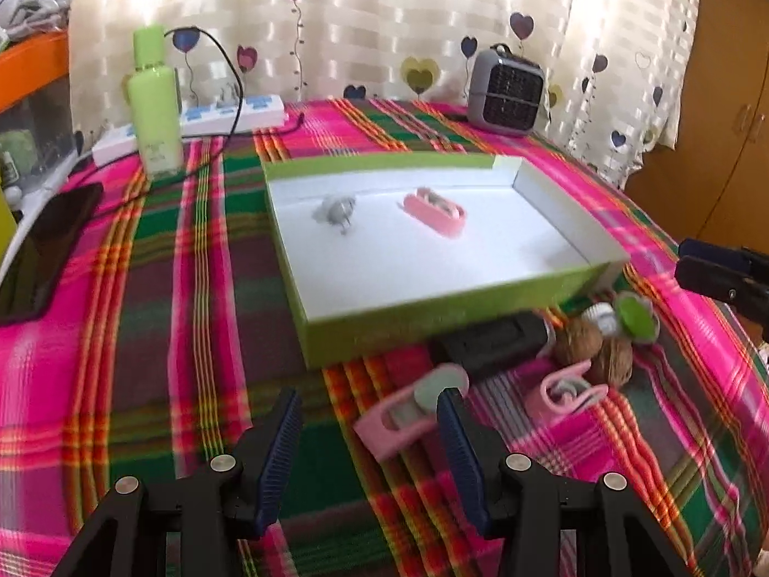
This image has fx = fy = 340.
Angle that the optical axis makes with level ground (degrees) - 45 deg
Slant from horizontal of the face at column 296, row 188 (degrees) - 86 deg
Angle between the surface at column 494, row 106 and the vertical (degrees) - 5 deg
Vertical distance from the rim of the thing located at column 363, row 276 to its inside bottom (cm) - 3.4cm
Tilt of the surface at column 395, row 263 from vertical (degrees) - 90 deg
